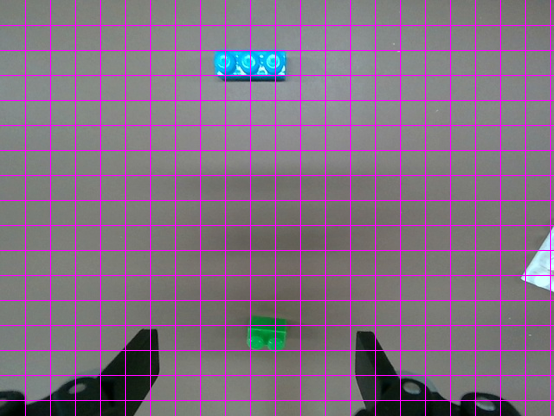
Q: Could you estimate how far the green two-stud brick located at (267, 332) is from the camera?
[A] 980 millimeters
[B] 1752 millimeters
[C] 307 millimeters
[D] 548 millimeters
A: [D] 548 millimeters
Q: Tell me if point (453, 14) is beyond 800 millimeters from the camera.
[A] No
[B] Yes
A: [A] No
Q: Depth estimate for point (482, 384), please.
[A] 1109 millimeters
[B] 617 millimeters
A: [B] 617 millimeters
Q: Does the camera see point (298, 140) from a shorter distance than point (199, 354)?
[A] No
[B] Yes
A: [B] Yes
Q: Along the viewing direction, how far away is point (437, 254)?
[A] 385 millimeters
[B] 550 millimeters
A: [B] 550 millimeters
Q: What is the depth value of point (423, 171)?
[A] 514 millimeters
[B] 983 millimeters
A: [A] 514 millimeters
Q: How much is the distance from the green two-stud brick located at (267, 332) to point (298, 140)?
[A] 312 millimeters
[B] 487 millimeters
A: [A] 312 millimeters
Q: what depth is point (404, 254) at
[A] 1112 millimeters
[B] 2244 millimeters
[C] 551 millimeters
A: [C] 551 millimeters
